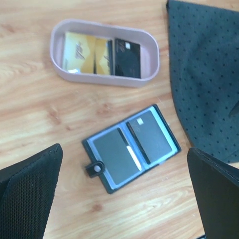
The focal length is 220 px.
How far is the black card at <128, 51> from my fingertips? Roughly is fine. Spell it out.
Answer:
Thirty-one centimetres.
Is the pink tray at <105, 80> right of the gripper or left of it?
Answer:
Left.
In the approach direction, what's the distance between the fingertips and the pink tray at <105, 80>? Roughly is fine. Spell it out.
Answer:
Twenty-two centimetres.
